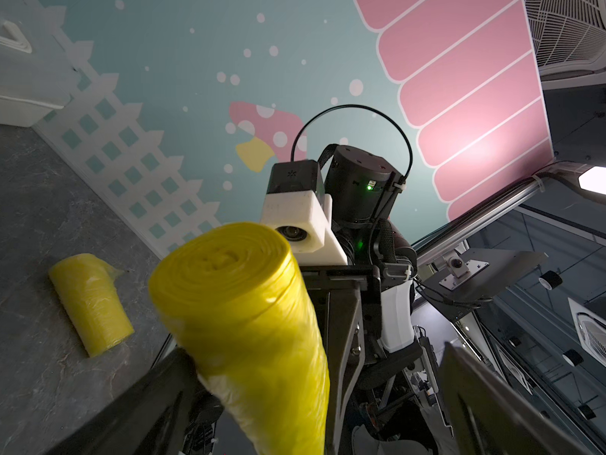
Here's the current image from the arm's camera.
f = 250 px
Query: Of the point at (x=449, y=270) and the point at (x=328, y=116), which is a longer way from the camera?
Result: the point at (x=449, y=270)
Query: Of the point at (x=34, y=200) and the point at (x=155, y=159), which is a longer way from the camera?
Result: the point at (x=155, y=159)
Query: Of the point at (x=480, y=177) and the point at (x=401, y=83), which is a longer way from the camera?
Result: the point at (x=480, y=177)
